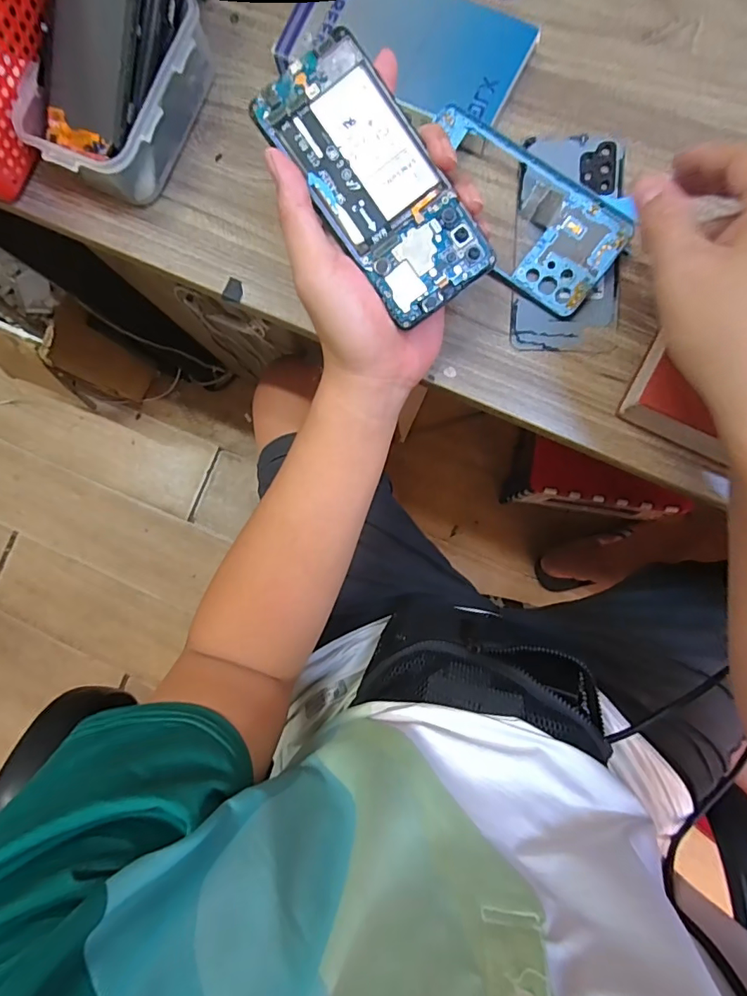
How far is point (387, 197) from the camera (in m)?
0.273
